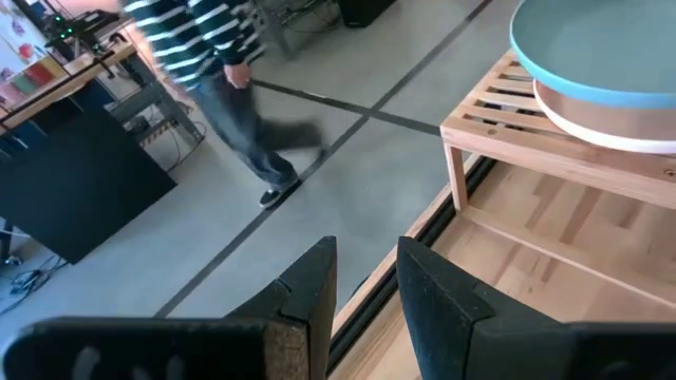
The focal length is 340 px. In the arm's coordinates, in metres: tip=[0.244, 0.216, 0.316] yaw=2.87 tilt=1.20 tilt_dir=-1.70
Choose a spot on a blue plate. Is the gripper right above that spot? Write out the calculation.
Blue plate: at (595, 45)
Going straight down, the gripper lands: below the image
Offset right in the image ~ 0.189 m
Offset up in the image ~ 0.228 m
Image right, in the arm's axes = (cos(yaw), sin(yaw)) = (cos(2.87), sin(2.87)) = (-0.963, 0.268)
Image up, in the arm's axes = (-sin(yaw), cos(yaw)) = (-0.268, -0.963)
Move = offset right * image right + offset up * image up = 0.189 * (-0.963, 0.268) + 0.228 * (-0.268, -0.963) = (-0.243, -0.169) m
Target = tip + move = (0.244, 0.216) + (-0.243, -0.169) = (0.001, 0.047) m
Length of the move = sqrt((-0.243)**2 + (-0.169)**2) = 0.296 m
Lined up (within 0.02 m)? 0.296 >= 0.02, so no
